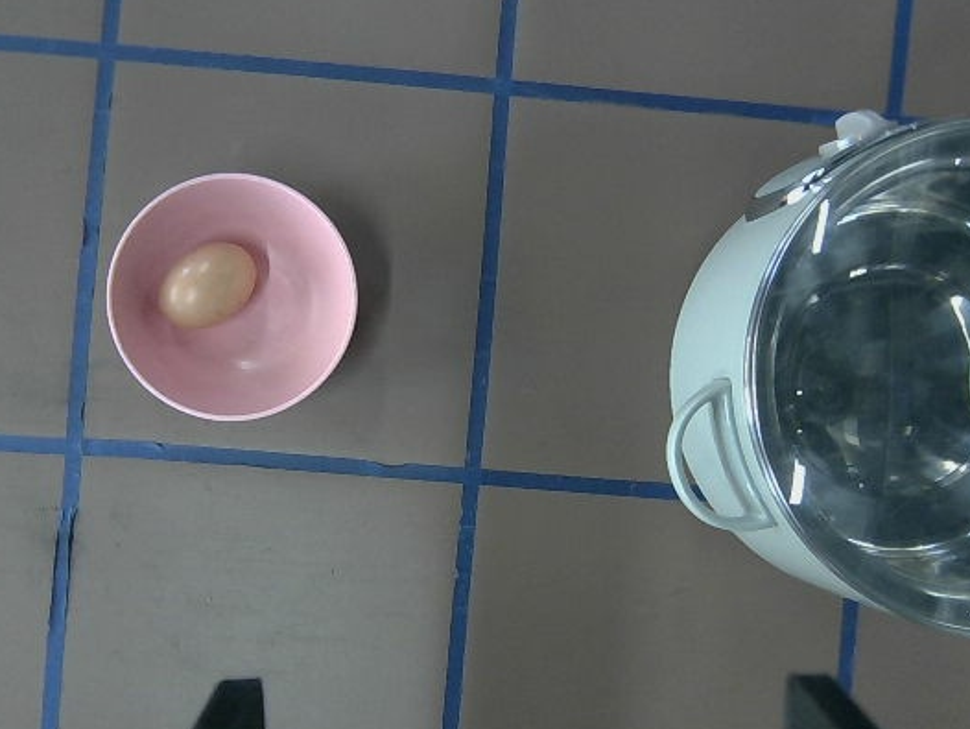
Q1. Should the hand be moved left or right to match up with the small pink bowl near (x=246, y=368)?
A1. left

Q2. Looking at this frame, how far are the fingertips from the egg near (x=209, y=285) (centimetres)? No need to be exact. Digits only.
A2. 38

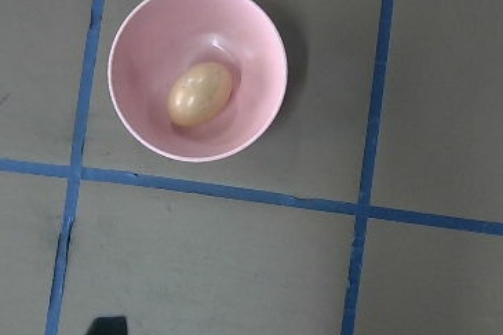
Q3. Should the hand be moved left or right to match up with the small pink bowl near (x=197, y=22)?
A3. left

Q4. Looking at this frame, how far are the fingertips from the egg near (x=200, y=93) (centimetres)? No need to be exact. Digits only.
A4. 35

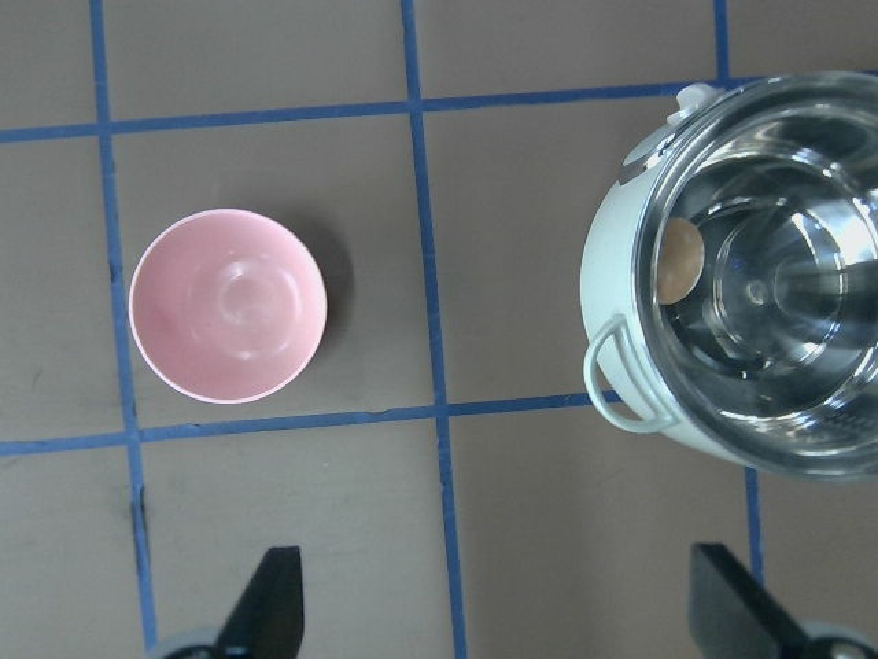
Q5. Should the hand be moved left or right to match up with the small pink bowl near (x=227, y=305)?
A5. left

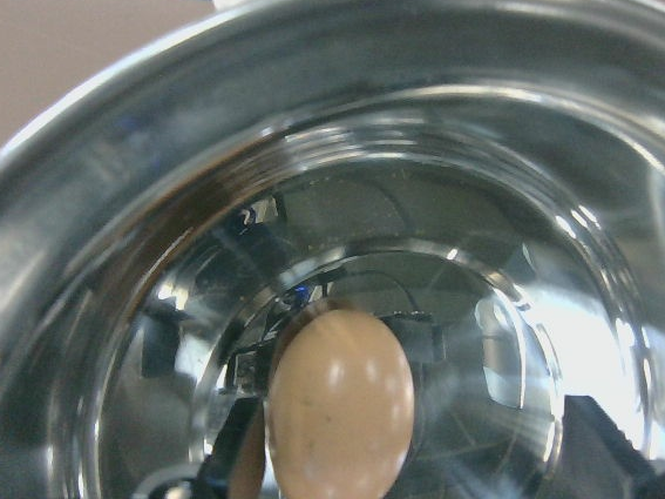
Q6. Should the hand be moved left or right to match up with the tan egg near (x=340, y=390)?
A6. left

